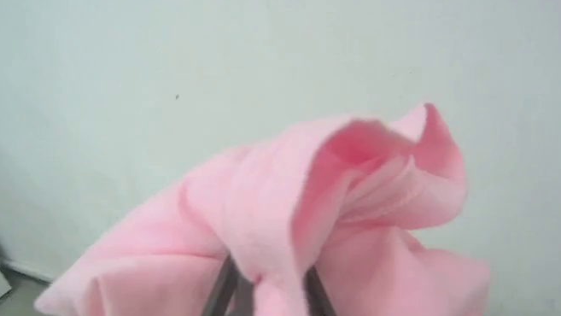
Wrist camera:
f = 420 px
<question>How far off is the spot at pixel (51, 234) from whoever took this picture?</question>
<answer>0.993m</answer>
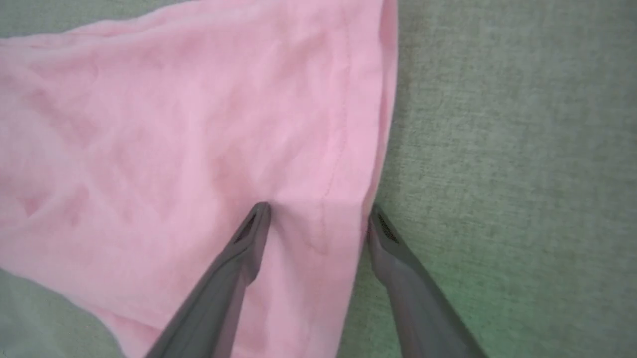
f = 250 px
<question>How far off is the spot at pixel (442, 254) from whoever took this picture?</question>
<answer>0.086m</answer>
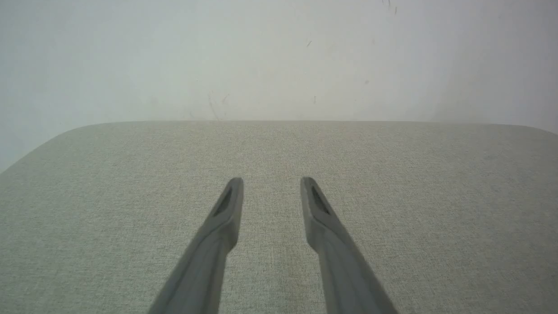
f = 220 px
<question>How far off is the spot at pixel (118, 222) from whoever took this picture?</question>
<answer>0.216m</answer>
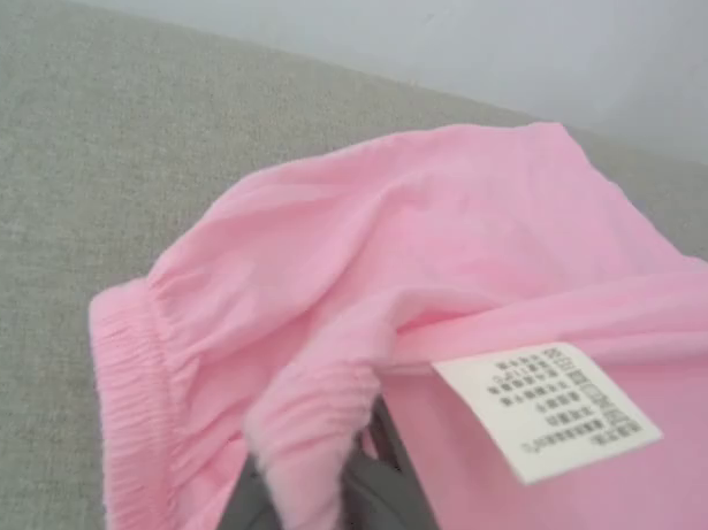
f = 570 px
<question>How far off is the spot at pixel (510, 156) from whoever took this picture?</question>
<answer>0.345m</answer>
